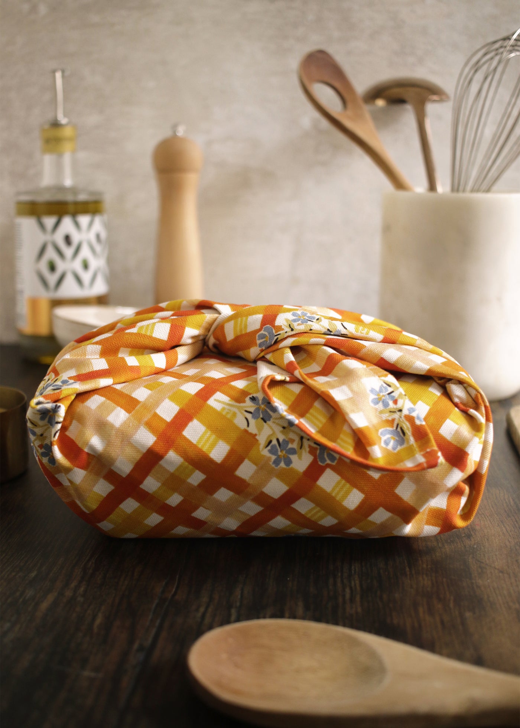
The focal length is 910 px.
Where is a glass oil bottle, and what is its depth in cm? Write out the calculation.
Position in the image: (57, 241)
Edges: (48, 362), (61, 71)
Apparent size = sqrt((61 - 48)**2 + (362 - 71)**2) = 291 px
True size ~ 26.0 cm
Depth = focal length * true size / apparent size = 910 * 26.0 / 291 = 81.3 cm
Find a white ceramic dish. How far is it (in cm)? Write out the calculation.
Position in the image: (84, 319)
Edges: (52, 327), (136, 309)
Apparent size = sqrt((136 - 52)**2 + (327 - 309)**2) = 86 px
True size ~ 7.4 cm
Depth = focal length * true size / apparent size = 910 * 7.4 / 86 = 78.3 cm
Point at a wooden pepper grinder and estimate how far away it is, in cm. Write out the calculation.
Position in the image: (178, 219)
Edges: (178, 124), (178, 298)
Apparent size = 298 - 124 = 174 px
True size ~ 15.5 cm
Depth = focal length * true size / apparent size = 910 * 15.5 / 174 = 81.1 cm
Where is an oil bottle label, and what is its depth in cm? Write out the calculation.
Position in the image: (59, 258)
Edges: (18, 292), (105, 223)
Apparent size = sqrt((105 - 18)**2 + (292 - 223)**2) = 111 px
True size ~ 9.9 cm
Depth = focal length * true size / apparent size = 910 * 9.9 / 111 = 81.2 cm
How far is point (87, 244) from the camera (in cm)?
81.4
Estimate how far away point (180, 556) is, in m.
0.56
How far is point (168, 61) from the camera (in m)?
0.84
